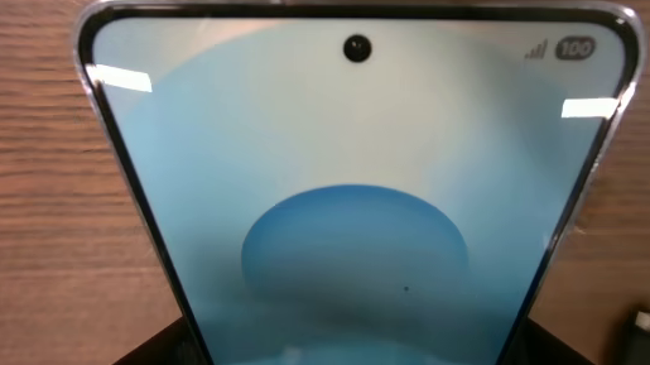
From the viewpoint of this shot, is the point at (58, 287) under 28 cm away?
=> yes
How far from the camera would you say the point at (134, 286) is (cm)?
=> 12.4 cm
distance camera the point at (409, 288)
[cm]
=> 7.7 cm
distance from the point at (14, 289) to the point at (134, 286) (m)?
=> 0.036 m
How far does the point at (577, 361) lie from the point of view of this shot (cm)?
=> 6.5 cm
